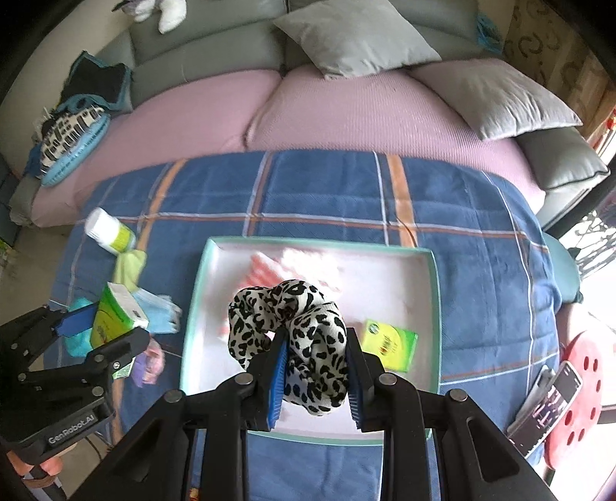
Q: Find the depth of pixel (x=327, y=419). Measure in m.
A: 0.218 m.
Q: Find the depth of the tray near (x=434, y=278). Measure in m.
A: 0.257 m.
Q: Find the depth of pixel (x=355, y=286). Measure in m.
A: 0.284 m.
